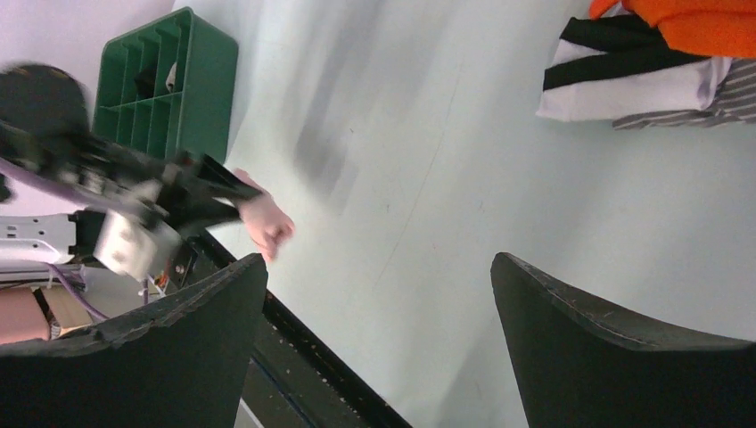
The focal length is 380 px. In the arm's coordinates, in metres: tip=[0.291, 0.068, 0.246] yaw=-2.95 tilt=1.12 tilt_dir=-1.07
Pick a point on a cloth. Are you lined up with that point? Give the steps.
Cloth: at (707, 27)
Where the gripper would land if lowered vertically: (518, 265)
Error right in the picture ≈ 0.136 m
Error up in the picture ≈ 0.147 m
Picture right, in the arm's axes = (cos(yaw), sin(yaw)) = (cos(-2.95), sin(-2.95)) = (-0.982, -0.190)
Picture up, in the arm's axes = (-sin(yaw), cos(yaw)) = (0.190, -0.982)
Move = error right × picture right + error up × picture up = 0.136 × (-0.982, -0.190) + 0.147 × (0.190, -0.982) = (-0.106, -0.170) m
Goal = tip + move = (0.291, 0.068) + (-0.106, -0.170) = (0.185, -0.102) m
Length of the move = √((-0.106)² + (-0.170)²) = 0.200 m
Lined up (within 0.02 m)? 0.200 ≥ 0.02, so no
